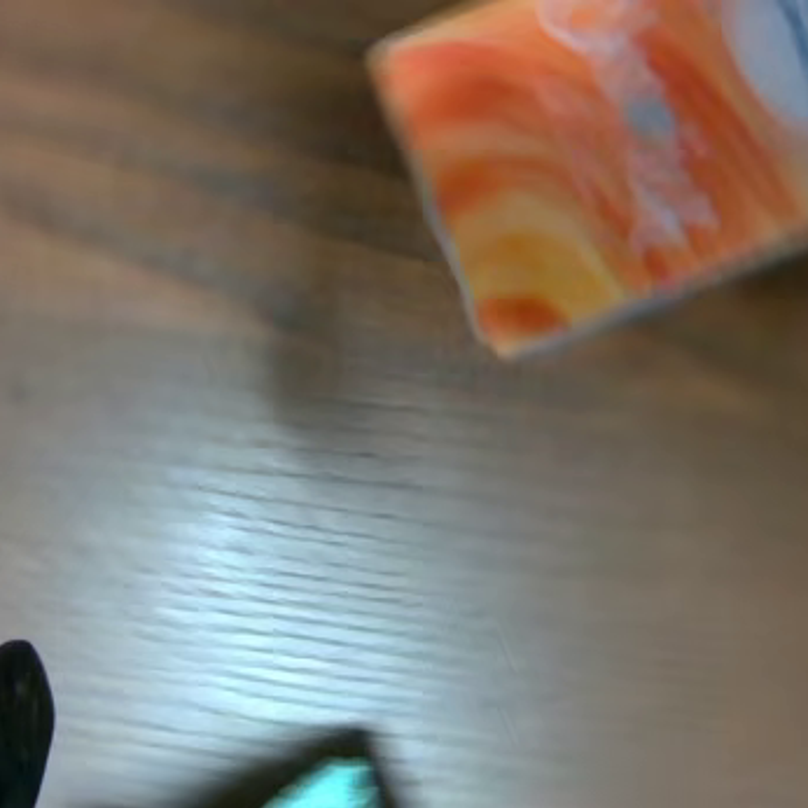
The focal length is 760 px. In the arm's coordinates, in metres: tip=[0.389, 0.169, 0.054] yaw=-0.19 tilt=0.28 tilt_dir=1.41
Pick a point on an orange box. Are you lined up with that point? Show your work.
Orange box: pixel (645, 150)
Where the gripper would land: (419, 542)
Offset right in the picture ~ 0.033 m
Offset up in the picture ~ 0.072 m
Picture right, in the arm's axes = (cos(yaw), sin(yaw)) = (cos(-0.19), sin(-0.19)) = (0.982, -0.189)
Picture up, in the arm's axes = (-sin(yaw), cos(yaw)) = (0.189, 0.982)
Move = offset right * picture right + offset up * picture up = 0.033 * (0.982, -0.189) + 0.072 * (0.189, 0.982) = (0.046, 0.064) m
Target = tip + move = (0.389, 0.169) + (0.046, 0.064) = (0.435, 0.233) m
Length of the move = sqrt(0.046**2 + 0.064**2) = 0.079 m
Lined up (within 0.02 m)? 0.079 >= 0.02, so no
